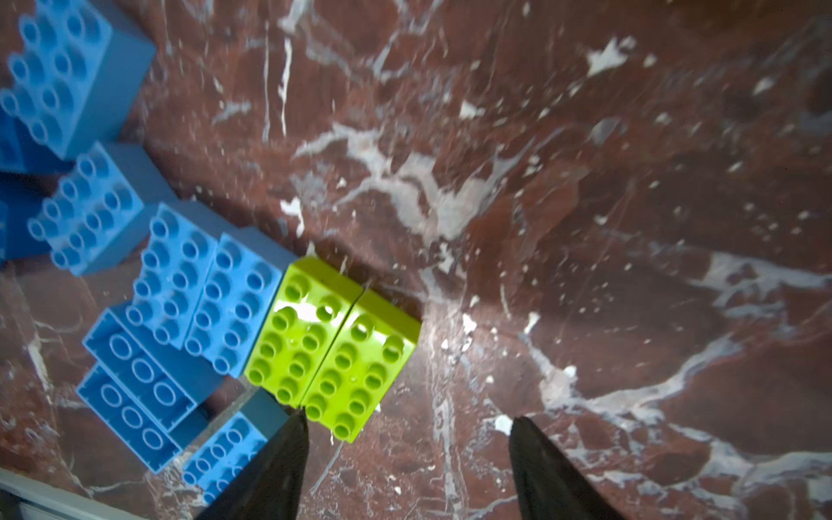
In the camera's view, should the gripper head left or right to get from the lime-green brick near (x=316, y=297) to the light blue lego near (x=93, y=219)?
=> left
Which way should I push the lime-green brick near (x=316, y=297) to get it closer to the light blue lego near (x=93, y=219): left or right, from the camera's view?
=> left
